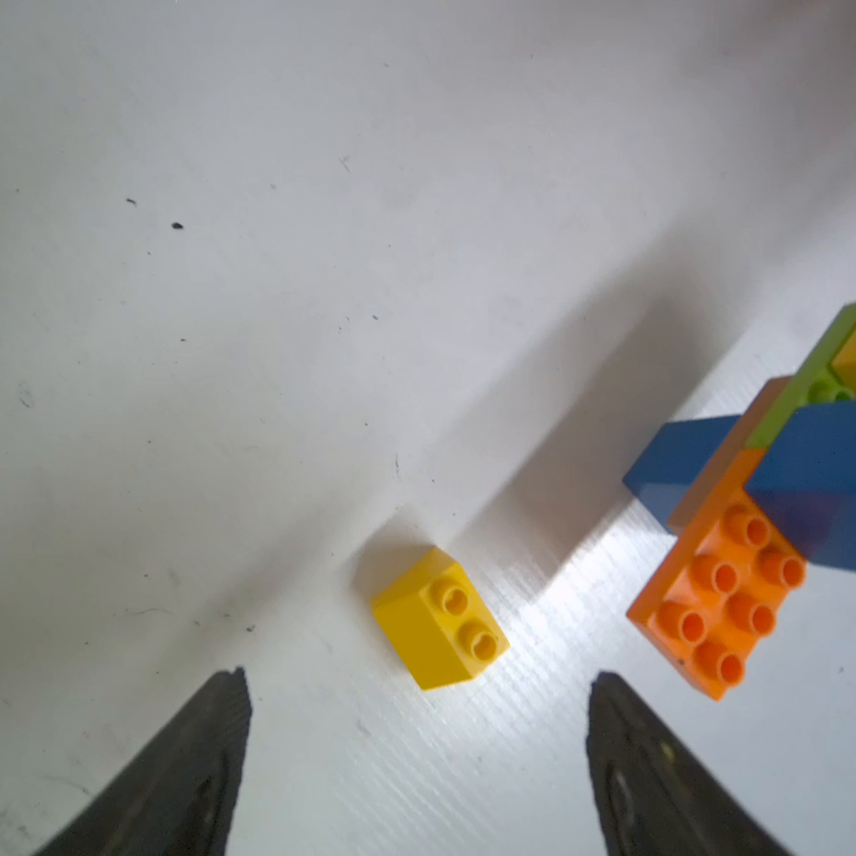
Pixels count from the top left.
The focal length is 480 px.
Scanning the photo from left to right, which object comes up first: the orange brick at (707, 604) or the yellow brick at (431, 613)? -> the yellow brick
Would the orange brick at (707, 604) be cut away before the middle if you cropped the photo bit by bit from its left side? -> no
